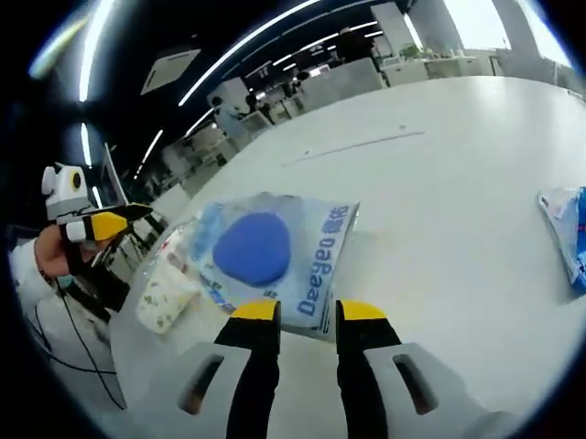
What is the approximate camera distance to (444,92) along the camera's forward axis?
1.177 ft

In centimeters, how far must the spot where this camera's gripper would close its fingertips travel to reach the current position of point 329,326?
2.6

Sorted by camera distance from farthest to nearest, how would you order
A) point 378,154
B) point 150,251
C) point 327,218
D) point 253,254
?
point 150,251, point 378,154, point 253,254, point 327,218

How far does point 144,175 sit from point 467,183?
579.5cm

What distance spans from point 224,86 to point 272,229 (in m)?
5.418

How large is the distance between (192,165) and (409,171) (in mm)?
5648

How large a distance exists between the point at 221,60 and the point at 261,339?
500.4cm

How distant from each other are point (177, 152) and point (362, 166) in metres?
5.661

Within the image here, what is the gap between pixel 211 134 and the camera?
4484 mm

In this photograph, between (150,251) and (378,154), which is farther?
(150,251)

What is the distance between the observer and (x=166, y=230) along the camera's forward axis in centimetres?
53.6

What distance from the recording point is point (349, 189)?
0.744 feet

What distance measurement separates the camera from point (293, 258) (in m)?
0.152

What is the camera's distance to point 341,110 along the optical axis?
1.998 feet

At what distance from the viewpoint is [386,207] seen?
17.6cm

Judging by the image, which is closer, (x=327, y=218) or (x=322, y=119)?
(x=327, y=218)

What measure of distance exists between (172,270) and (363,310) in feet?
0.751

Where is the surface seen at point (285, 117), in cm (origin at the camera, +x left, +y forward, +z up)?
(33.7, 331.0, 179.0)

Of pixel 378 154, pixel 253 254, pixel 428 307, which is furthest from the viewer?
pixel 378 154

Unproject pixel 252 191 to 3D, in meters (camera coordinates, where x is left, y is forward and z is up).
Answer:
(0.101, 0.376, 0.043)

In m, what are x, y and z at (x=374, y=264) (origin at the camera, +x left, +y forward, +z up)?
(-0.055, 0.138, -0.040)

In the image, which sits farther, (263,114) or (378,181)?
(263,114)

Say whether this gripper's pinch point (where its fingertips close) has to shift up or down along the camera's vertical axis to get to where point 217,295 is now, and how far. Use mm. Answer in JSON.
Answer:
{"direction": "down", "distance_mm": 32}

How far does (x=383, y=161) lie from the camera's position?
24.0 cm

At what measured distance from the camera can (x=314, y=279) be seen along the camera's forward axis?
127mm

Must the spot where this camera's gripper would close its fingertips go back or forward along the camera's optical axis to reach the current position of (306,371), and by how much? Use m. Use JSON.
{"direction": "back", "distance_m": 0.032}

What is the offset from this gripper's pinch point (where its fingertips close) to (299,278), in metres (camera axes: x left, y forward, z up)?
(0.014, 0.009, 0.007)
